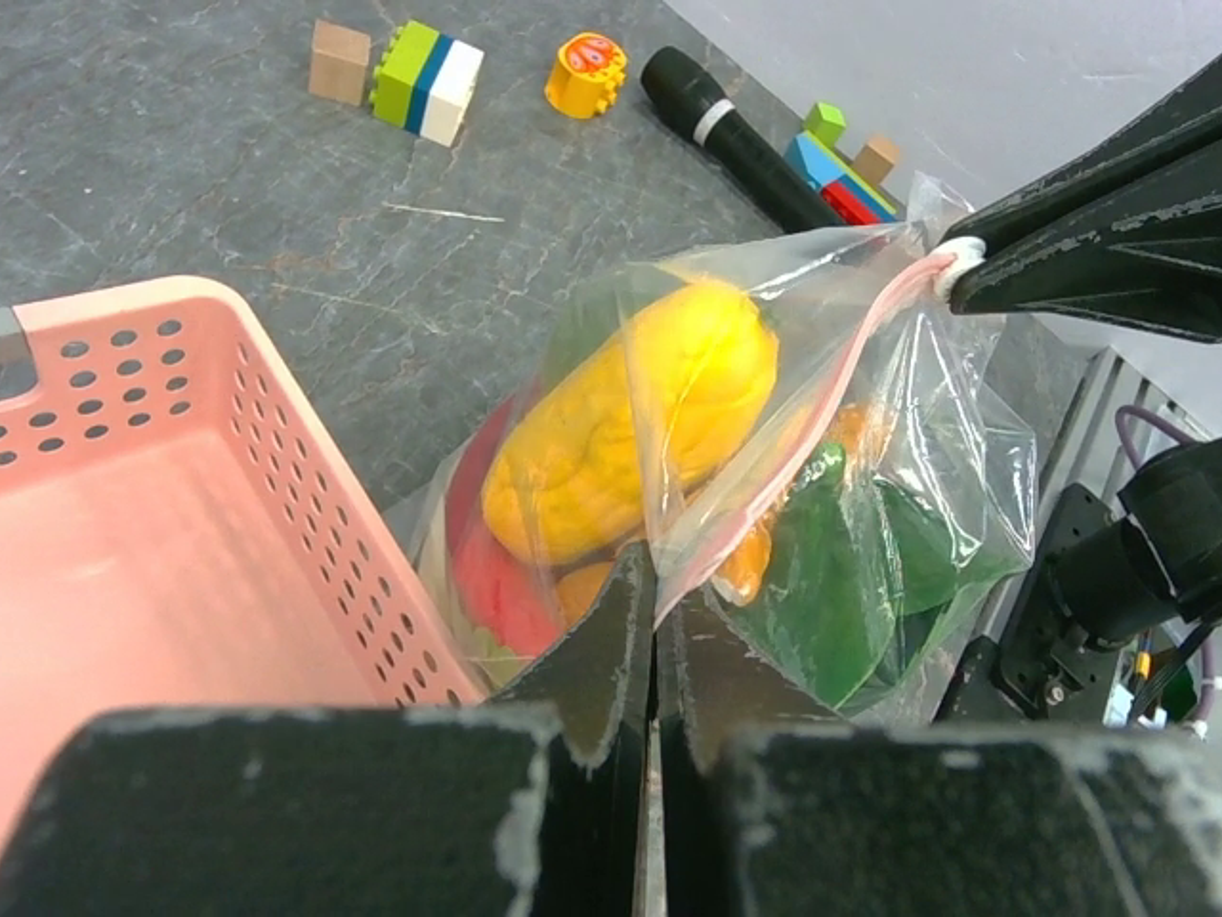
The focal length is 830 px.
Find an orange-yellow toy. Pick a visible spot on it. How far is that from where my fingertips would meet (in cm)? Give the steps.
Where the fingertips would meet: pixel (657, 564), depth: about 14.9 cm
Orange-yellow toy: pixel (590, 62), depth: about 56.7 cm
Ahead = object depth - fingertip depth = 56.7 - 14.9 = 41.8 cm
Right of the fingertips: about -5.1 cm
Down from the fingertips: about -29.3 cm
Distance = sqrt(ahead^2 + right^2 + down^2) = sqrt(41.8^2 + (-5.1)^2 + (-29.3)^2) = 51.3 cm
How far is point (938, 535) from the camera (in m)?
0.215
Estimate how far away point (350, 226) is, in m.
0.444
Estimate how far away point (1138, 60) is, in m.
0.601
